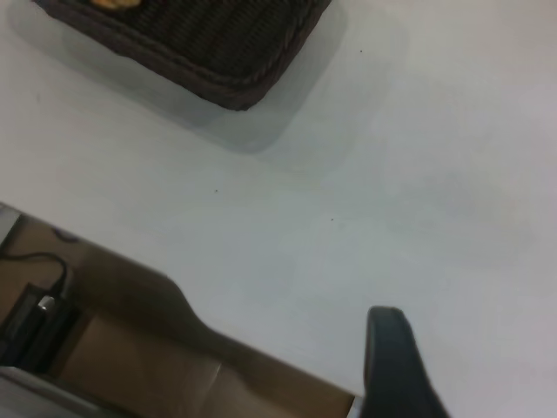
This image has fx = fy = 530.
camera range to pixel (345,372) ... 426 mm.
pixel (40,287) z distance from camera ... 1303 mm.
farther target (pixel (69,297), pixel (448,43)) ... Pixel (69,297).
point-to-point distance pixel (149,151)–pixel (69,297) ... 939 mm.
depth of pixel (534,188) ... 477 mm.
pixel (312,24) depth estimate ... 423 mm.
